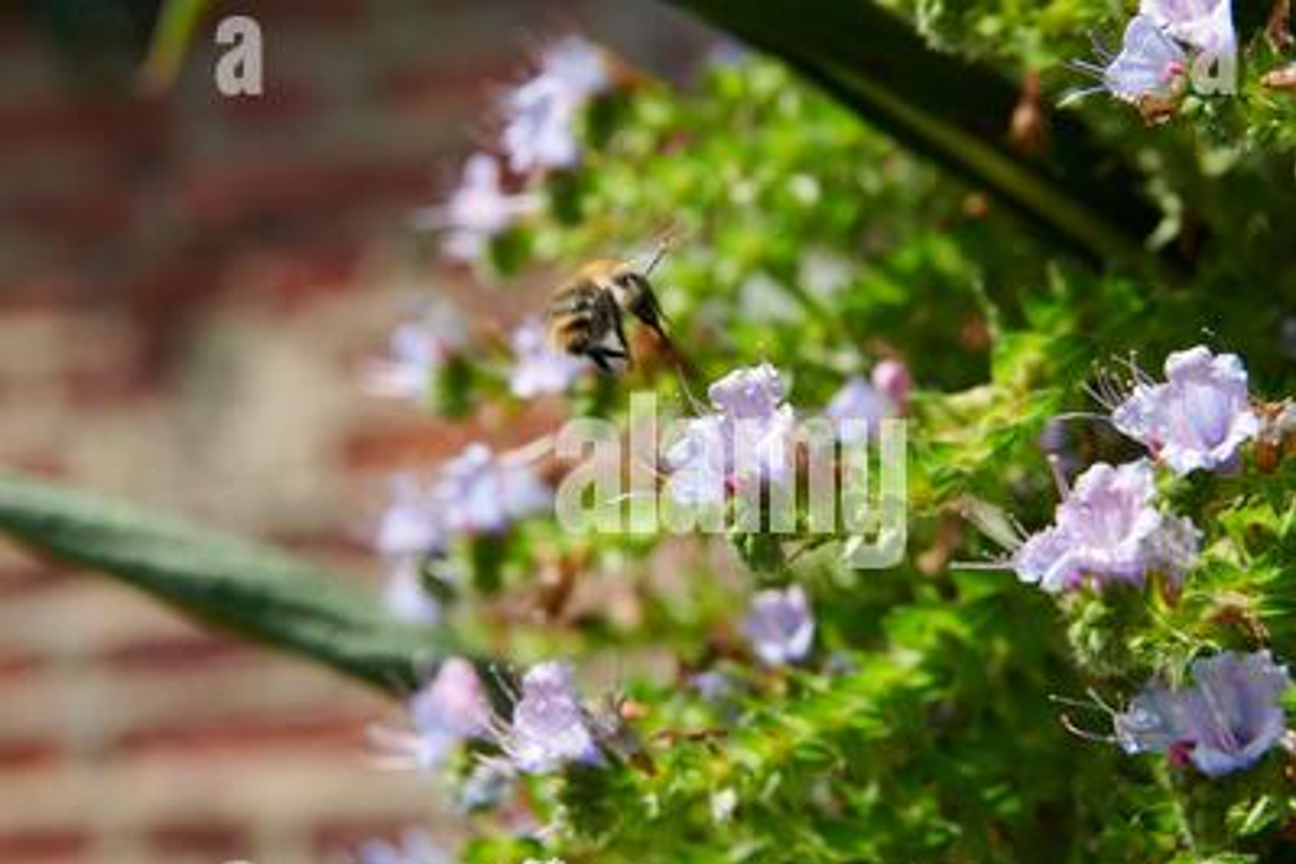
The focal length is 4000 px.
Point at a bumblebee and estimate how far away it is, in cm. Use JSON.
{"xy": [605, 313], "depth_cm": 52.8}
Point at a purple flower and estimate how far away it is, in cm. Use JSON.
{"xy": [1109, 534], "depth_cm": 44.0}
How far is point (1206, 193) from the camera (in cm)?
52.5
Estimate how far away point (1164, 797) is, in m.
0.450
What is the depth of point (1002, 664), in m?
0.495
